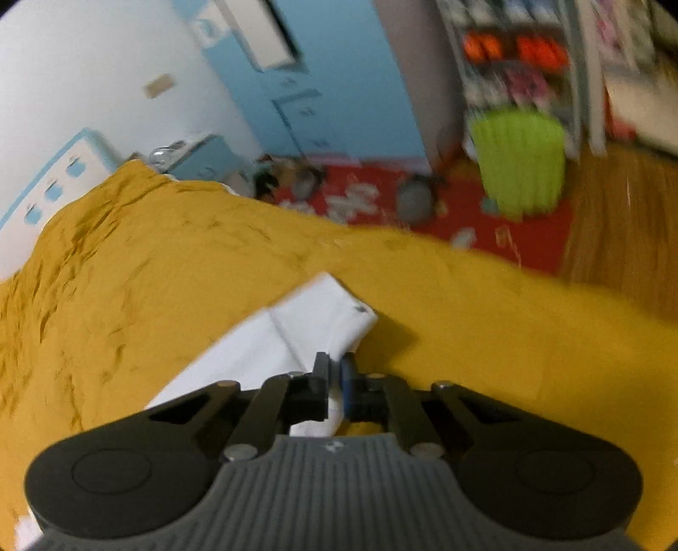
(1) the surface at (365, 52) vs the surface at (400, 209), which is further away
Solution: surface at (400, 209)
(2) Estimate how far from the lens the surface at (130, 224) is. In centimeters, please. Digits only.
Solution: 61.4
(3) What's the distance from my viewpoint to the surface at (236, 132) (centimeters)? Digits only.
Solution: 164.6
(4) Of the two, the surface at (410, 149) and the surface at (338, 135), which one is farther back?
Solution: surface at (338, 135)
